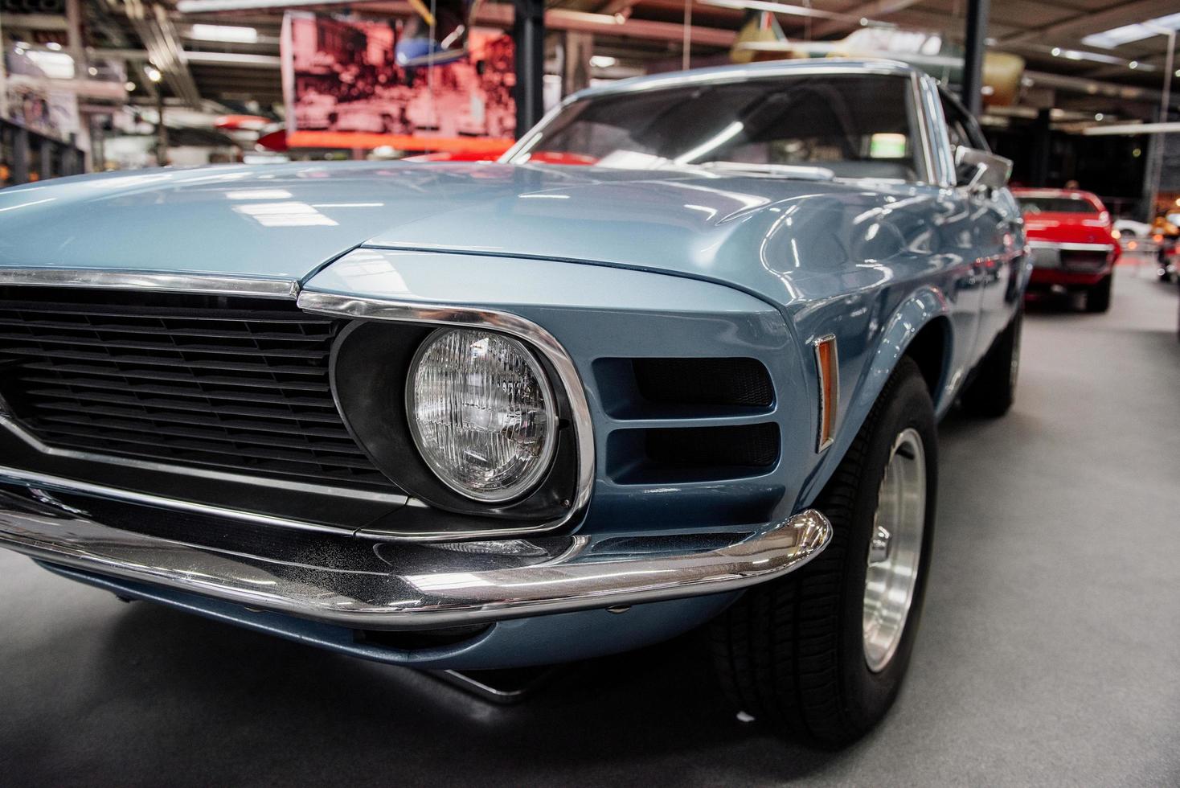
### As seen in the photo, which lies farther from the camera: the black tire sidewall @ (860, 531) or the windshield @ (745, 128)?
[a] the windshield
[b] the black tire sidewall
a

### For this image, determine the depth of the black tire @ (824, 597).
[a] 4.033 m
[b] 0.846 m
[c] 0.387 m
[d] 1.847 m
d

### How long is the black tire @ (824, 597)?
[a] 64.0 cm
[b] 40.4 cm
a

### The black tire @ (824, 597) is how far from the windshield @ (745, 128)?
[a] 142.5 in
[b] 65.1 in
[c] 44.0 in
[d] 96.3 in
b

